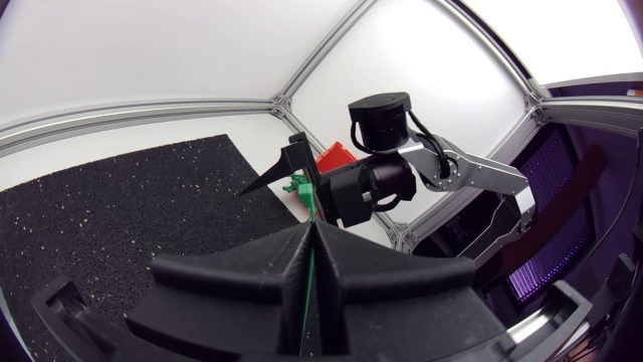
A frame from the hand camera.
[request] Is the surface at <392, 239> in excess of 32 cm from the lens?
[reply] Yes.
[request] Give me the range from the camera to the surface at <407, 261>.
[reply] 4.6 cm.
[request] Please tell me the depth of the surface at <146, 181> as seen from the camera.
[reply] 31.0 cm.
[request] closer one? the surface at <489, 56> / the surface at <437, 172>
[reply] The surface at <437, 172>.
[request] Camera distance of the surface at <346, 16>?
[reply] 69.8 cm.
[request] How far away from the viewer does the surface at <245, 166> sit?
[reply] 52.6 cm.
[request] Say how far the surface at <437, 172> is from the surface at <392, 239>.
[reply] 62.4 cm.
